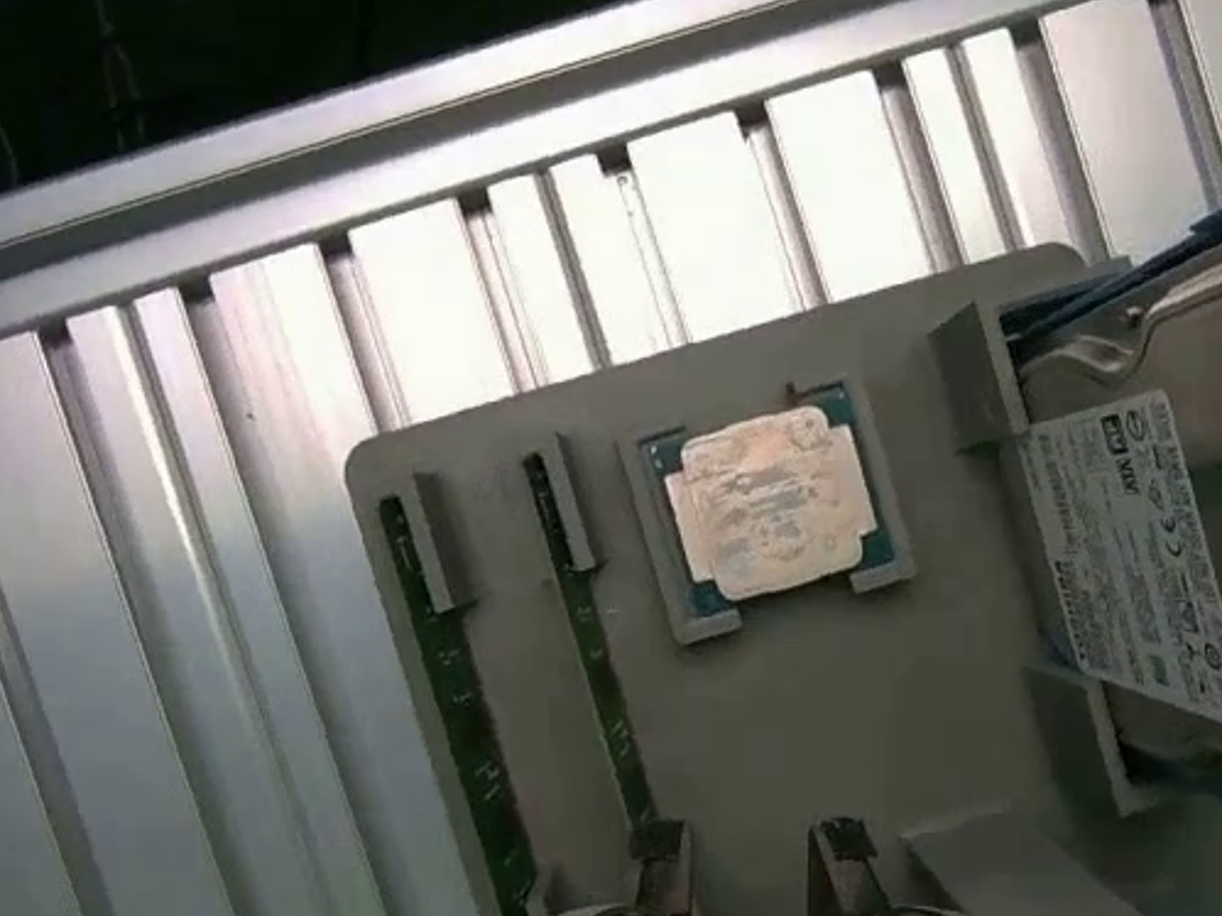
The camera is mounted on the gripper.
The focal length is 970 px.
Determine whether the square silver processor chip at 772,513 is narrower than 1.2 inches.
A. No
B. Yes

A

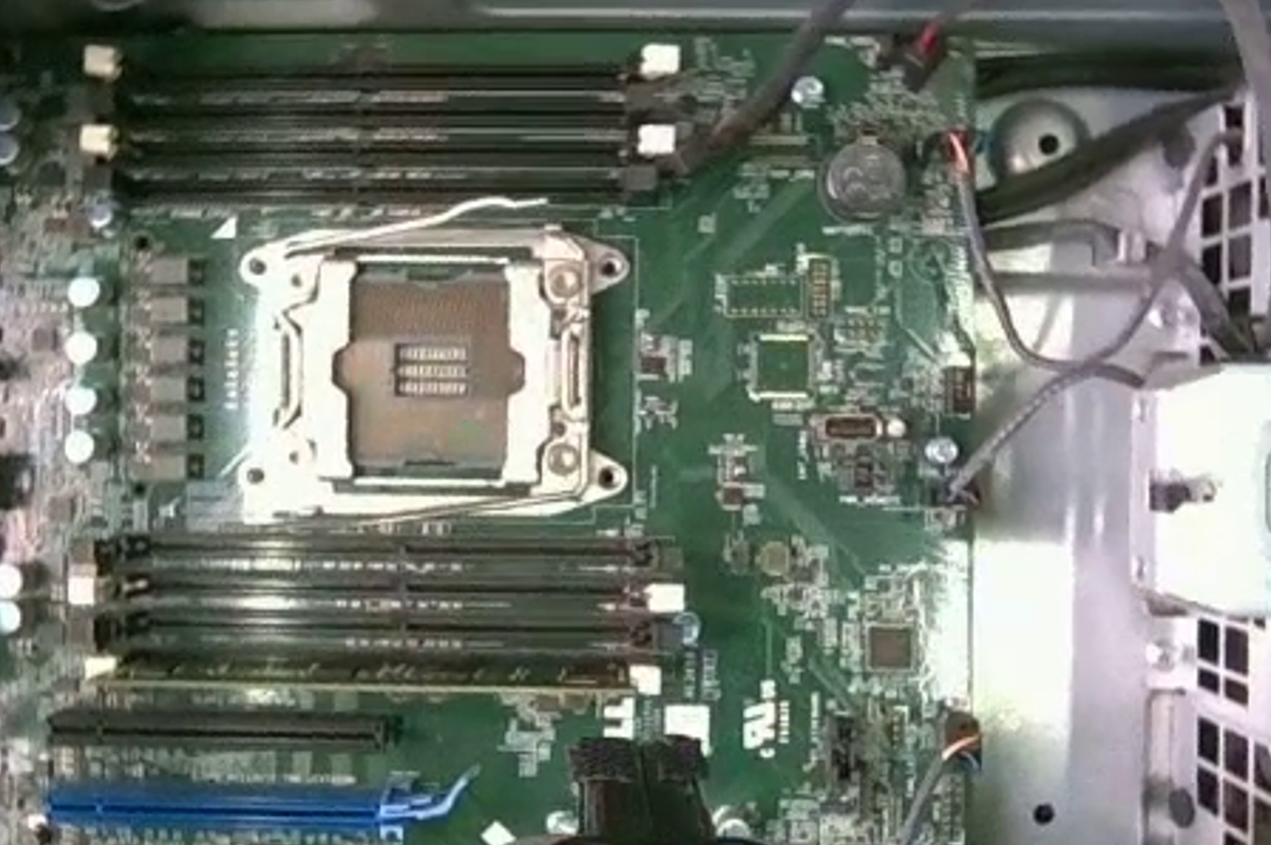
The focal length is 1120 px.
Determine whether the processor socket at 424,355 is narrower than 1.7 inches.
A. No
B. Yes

A

